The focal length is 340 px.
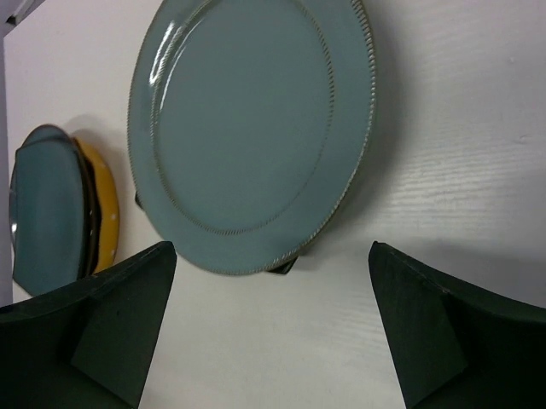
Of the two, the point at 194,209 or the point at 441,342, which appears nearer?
the point at 441,342

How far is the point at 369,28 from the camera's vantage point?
0.165 metres

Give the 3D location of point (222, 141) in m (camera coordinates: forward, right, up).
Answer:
(0.244, -0.035, 0.044)

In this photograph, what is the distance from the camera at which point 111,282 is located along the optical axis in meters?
0.097

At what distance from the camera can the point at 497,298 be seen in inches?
3.22

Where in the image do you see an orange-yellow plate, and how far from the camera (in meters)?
(104, 217), 0.332 meters

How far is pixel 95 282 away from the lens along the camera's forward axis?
0.097 metres

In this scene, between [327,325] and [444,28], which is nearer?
[444,28]

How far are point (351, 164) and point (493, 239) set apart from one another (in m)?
0.077

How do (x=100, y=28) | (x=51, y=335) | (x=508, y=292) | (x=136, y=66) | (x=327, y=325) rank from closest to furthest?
(x=51, y=335) < (x=508, y=292) < (x=327, y=325) < (x=136, y=66) < (x=100, y=28)

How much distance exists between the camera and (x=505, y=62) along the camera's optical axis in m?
0.159

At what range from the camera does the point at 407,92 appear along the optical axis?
0.607ft

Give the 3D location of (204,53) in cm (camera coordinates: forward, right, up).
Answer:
(25.7, -5.1, 11.5)

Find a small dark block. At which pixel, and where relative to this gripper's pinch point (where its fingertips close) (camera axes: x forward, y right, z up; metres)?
(286, 264), offset (0.056, 0.010, -0.017)

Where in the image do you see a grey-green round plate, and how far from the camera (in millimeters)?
[247, 128], 230 millimeters

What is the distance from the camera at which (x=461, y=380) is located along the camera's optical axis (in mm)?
75

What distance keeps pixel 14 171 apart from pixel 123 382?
42.7 cm

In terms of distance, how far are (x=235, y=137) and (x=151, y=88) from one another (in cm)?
10.3

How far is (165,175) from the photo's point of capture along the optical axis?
277 millimetres

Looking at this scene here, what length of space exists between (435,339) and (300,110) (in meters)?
0.149
